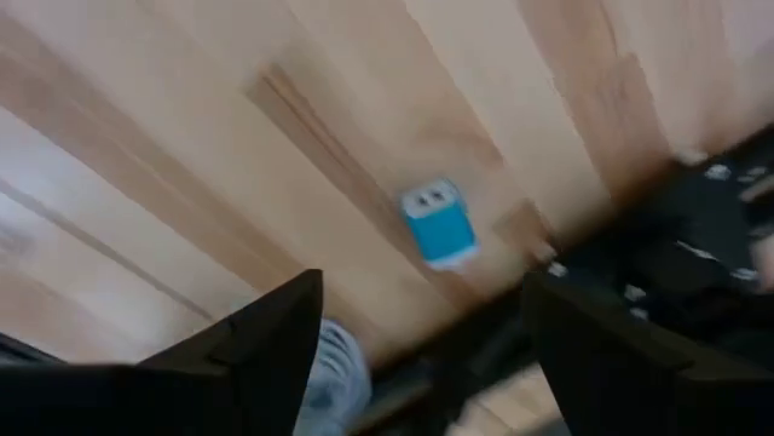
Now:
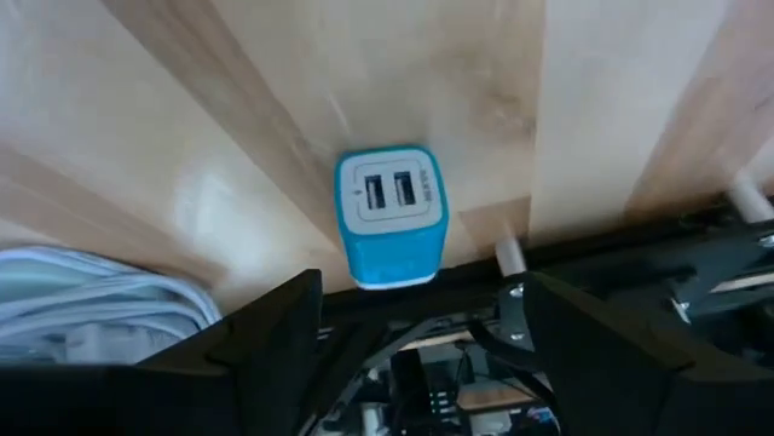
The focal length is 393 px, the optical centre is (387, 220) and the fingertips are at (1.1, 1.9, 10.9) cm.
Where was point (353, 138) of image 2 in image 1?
[405, 183]
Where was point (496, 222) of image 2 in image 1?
[522, 230]
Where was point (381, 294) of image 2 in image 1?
[466, 318]
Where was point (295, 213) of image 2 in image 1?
[390, 248]
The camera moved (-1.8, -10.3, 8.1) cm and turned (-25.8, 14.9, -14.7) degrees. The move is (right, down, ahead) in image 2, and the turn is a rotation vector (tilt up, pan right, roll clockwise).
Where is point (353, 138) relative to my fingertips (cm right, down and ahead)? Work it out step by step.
Match in image 1: (405, 183)
Lens distortion: small
Without the rotation = (405, 183) rotated by (25.8, -14.9, 14.7) degrees = (332, -27)
Parallax in y = -27 - 138 = -165 px
Pixels from centre = -27 - 220 = -247 px
Depth = (focal length · move down - pixels from centre · move ahead) / parallax = (393 · (-10.3) - (-247) · 8.1) / (-165) = (-4047.9 - (-2000.7)) / (-165) = -2047.2 / (-165) = 12.4 cm
Right of the camera = (x - centre x) · depth / focal length = (353 - 387) · 12.4 / 393 = -1.1 cm
Down from the camera = (y - centre y) · depth / focal length = (138 - 220) · 12.4 / 393 = -2.6 cm
From the fingertips = (right, down, depth) - fingertips = (-1.1, -2.6, 12.4) - (1.1, 1.9, 10.9) = (-2.2, -4.5, 1.5) cm
Between the fingers? no
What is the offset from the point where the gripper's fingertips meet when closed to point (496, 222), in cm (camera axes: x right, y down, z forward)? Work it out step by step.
Match in image 1: (522, 230)
Lens distortion: small
Without the rotation = (522, 230) rotated by (25.8, -14.9, 14.7) degrees = (437, 71)
Parallax in y = 71 - 222 = -151 px
Pixels from centre = 71 - 220 = -149 px
Depth = (focal length · move down - pixels from centre · move ahead) / parallax = (393 · (-10.3) - (-149) · 8.1) / (-151) = (-4047.9 - (-1206.9)) / (-151) = -2841 / (-151) = 18.8 cm
Right of the camera = (x - centre x) · depth / focal length = (496 - 387) · 18.8 / 393 = 5.2 cm
Down from the camera = (y - centre y) · depth / focal length = (222 - 220) · 18.8 / 393 = 0.1 cm
From the fingertips = (right, down, depth) - fingertips = (5.2, 0.1, 18.8) - (1.1, 1.9, 10.9) = (4.1, -1.8, 7.9) cm
Between the fingers? no
